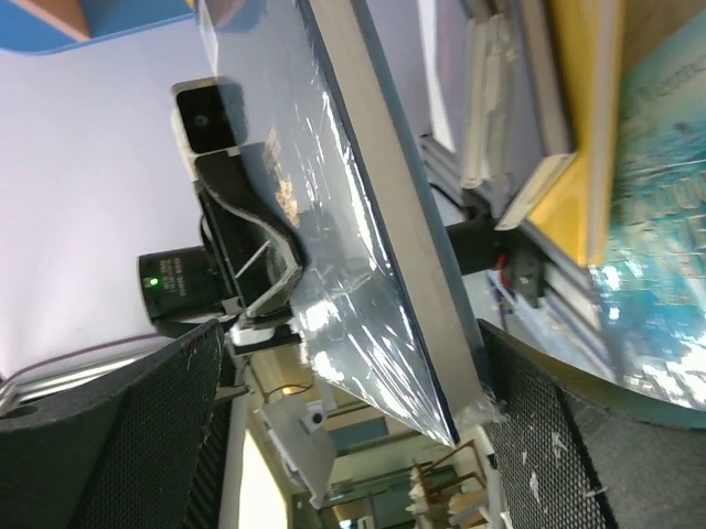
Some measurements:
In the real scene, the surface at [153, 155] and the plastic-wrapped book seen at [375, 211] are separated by sixty-nine centimetres, point to point.
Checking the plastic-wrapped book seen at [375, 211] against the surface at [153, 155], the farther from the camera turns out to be the surface at [153, 155].
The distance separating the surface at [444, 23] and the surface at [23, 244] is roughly seventy-six centimetres.
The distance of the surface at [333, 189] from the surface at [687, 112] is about seventeen centimetres.
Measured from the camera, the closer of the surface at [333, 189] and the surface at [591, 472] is the surface at [591, 472].
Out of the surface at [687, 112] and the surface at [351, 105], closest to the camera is the surface at [351, 105].
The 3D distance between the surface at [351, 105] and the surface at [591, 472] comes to nine centimetres.
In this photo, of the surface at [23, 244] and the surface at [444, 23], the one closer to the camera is the surface at [444, 23].
